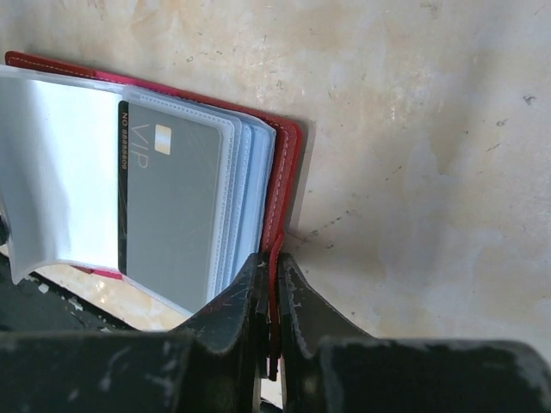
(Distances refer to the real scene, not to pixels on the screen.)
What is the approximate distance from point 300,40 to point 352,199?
5.7 cm

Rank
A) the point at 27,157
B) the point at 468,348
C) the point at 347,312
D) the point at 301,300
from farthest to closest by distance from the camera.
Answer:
the point at 27,157 → the point at 347,312 → the point at 301,300 → the point at 468,348

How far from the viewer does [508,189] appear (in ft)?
0.36

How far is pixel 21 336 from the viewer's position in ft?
0.11

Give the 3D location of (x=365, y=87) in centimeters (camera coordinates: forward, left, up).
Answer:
(12.1, -2.9, 3.9)

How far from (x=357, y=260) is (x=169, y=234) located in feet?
0.27

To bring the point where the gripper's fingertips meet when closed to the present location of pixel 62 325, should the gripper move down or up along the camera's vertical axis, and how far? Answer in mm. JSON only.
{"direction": "down", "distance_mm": 59}

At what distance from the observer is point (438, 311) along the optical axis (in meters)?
0.13

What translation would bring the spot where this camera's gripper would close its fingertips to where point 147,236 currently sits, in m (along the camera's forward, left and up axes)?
(0.023, 0.058, 0.008)

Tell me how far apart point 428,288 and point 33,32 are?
0.717 ft

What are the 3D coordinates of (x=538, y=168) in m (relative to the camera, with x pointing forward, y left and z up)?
(0.105, -0.076, 0.011)

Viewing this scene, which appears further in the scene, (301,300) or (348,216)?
(348,216)

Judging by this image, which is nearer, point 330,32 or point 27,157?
point 330,32

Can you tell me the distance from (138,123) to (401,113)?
0.10 meters

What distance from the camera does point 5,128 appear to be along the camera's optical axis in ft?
0.58

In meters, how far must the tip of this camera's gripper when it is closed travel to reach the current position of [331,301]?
0.03

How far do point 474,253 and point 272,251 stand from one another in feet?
0.23

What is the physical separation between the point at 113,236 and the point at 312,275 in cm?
10.4

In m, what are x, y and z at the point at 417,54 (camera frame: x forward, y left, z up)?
(0.111, -0.043, 0.046)

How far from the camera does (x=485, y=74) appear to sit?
10.5 cm

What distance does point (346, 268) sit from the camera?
14.2 cm

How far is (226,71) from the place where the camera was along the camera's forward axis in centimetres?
14.3

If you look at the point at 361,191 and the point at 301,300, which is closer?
the point at 301,300

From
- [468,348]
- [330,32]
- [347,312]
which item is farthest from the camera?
[347,312]

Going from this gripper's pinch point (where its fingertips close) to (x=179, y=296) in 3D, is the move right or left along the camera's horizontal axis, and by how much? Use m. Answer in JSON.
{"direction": "left", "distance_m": 0.043}

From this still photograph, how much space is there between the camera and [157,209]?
163mm

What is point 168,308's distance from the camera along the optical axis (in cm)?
19.8
